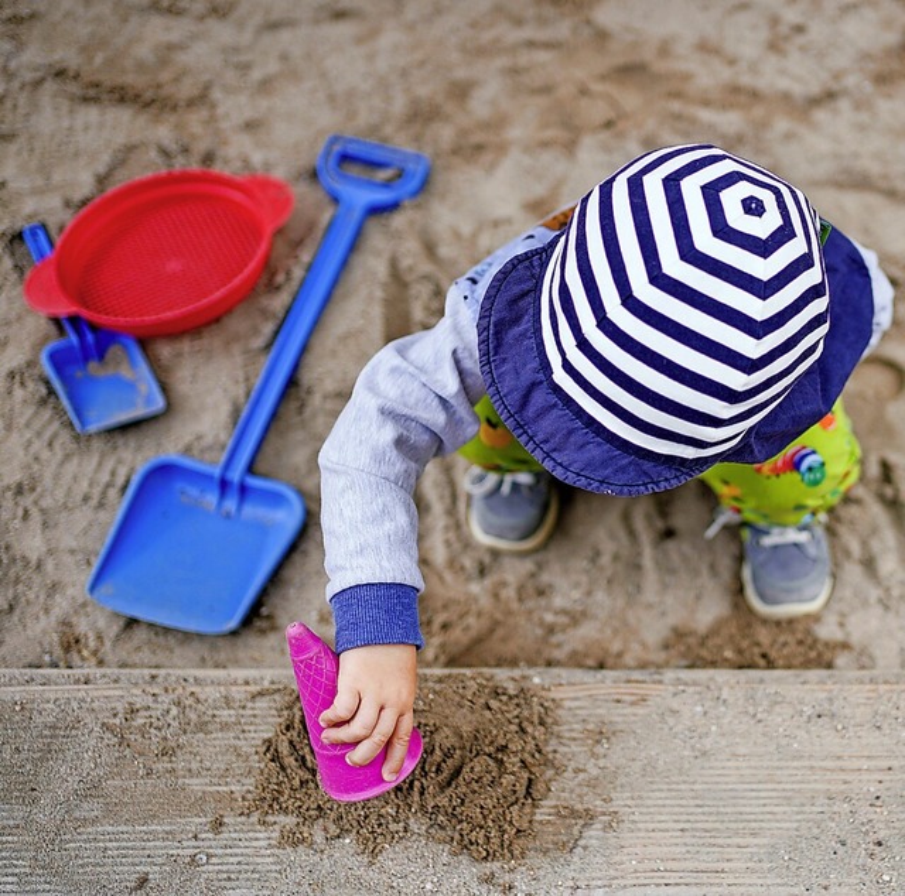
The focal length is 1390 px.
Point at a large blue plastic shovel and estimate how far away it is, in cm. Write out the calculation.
Pixel: (232, 509)
Edges: (156, 619), (389, 149)
Span in the image = sqrt((389 - 156)**2 + (619 - 149)**2) = 525 px
True span ~ 49.4 cm
Depth = focal length * true span / span in the image = 1390 * 49.4 / 525 = 130.8 cm
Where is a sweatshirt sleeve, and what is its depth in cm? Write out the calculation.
Pixel: (389, 472)
Edges: (341, 650), (454, 286)
Span in the image = sqrt((454 - 341)**2 + (650 - 286)**2) = 381 px
True span ~ 28.5 cm
Depth = focal length * true span / span in the image = 1390 * 28.5 / 381 = 104.0 cm
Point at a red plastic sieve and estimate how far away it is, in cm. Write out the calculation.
Pixel: (163, 252)
Edges: (27, 300), (290, 204)
Span in the image = sqrt((290 - 27)**2 + (300 - 204)**2) = 280 px
True span ~ 28.8 cm
Depth = focal length * true span / span in the image = 1390 * 28.8 / 280 = 143.0 cm
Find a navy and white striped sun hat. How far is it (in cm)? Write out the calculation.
Pixel: (673, 325)
Edges: (495, 407), (849, 243)
Span in the image = sqrt((849 - 495)**2 + (407 - 243)**2) = 390 px
True span ~ 25.8 cm
Depth = focal length * true span / span in the image = 1390 * 25.8 / 390 = 92.0 cm
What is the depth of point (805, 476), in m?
1.17
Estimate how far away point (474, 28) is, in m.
1.66
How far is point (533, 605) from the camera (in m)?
1.28
